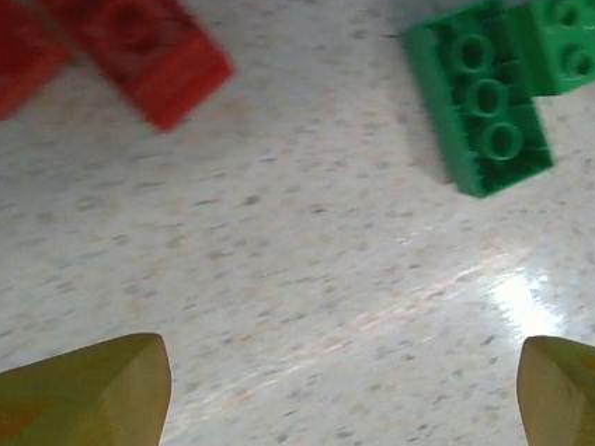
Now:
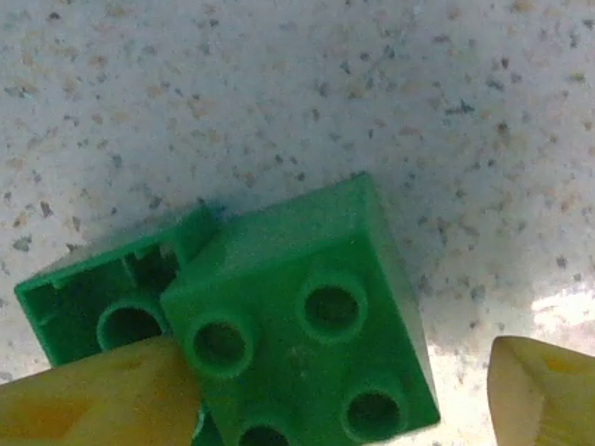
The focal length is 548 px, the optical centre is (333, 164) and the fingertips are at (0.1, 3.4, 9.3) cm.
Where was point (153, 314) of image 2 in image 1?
[482, 40]
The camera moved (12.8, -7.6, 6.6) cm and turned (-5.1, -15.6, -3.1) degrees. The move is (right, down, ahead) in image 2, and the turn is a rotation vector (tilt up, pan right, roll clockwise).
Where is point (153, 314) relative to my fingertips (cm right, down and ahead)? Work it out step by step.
Match in image 1: (482, 40)
Lens distortion: small
Corrected for the turn = (482, 40) rotated by (5.1, 15.6, 3.1) degrees = (676, -18)
Parallax in x = 676 - 153 = 523 px
Pixels from centre = 676 - 333 = 343 px
Depth = (focal length * move right - pixels from centre * move ahead) / parallax = (548 * 12.8 - 343 * 6.6) / 523 = (7014.4 - 2263.8) / 523 = 4750.6 / 523 = 9.1 cm
Right of the camera = (x - centre x) * depth / focal length = (153 - 333) * 9.1 / 548 = -3.0 cm
Down from the camera = (y - centre y) * depth / focal length = (314 - 164) * 9.1 / 548 = 2.5 cm
From the fingertips = (right, down, depth) - fingertips = (-3.0, 2.5, 9.1) - (0.1, 3.4, 9.3) = (-3.1, -0.9, -0.2) cm
If I closed now, would that point be between the fingertips? maybe
